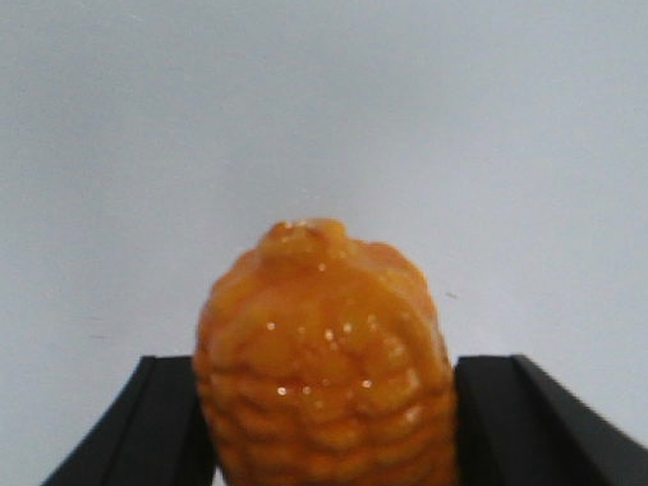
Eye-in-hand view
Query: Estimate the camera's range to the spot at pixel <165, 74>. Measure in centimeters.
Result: It's about 23 cm away.
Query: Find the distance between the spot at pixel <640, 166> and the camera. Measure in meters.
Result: Close to 0.24 m.
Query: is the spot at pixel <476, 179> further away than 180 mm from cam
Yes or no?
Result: Yes.
